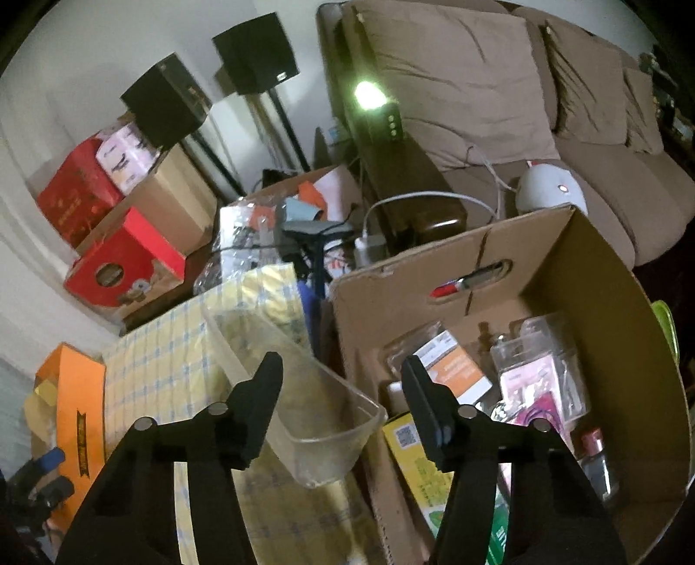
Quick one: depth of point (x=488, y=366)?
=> 23.0 cm.
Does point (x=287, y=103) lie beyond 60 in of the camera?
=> No.
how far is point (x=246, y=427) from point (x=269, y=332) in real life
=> 18.7 cm.
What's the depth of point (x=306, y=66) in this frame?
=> 65.6 cm.
